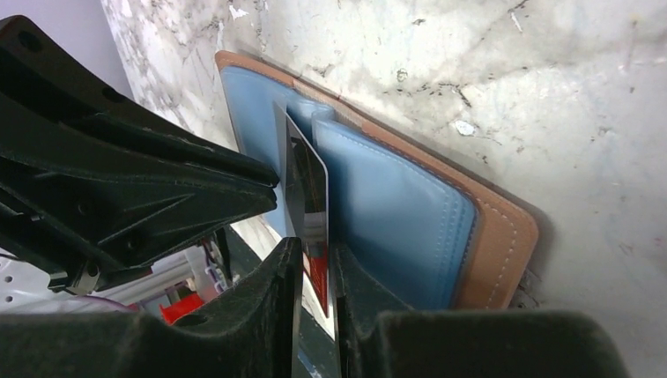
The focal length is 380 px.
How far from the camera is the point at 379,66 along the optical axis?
110 millimetres

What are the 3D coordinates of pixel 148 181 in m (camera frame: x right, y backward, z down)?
(-0.074, -0.152, -0.003)

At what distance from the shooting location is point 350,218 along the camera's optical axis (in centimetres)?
13.3

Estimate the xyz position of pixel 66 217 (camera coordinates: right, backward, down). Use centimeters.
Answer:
(-10.9, -15.2, 1.1)

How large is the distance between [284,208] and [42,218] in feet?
0.320

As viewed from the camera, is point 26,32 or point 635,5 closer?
point 635,5

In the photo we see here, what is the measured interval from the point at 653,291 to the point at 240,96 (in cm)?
15.9

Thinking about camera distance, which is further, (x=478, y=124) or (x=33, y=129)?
(x=33, y=129)

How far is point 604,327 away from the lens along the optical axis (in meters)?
0.080

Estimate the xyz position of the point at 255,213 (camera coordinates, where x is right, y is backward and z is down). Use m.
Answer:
(-0.037, -0.181, 0.012)

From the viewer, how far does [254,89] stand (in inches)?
6.48

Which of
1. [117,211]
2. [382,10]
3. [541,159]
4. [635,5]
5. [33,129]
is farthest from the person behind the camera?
[117,211]

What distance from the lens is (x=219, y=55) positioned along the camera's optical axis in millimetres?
188

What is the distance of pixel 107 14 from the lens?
0.525m

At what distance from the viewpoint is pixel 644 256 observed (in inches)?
2.70

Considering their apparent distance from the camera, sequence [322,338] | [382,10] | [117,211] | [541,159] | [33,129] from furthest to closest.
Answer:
1. [322,338]
2. [117,211]
3. [33,129]
4. [382,10]
5. [541,159]

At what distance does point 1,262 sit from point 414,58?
0.427 meters

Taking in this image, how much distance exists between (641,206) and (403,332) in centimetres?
5.9

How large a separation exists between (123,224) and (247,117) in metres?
0.072

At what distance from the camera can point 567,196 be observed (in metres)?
0.077

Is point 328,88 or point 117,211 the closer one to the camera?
point 328,88

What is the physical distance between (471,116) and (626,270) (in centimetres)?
4.4

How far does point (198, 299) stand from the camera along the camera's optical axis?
0.813 meters
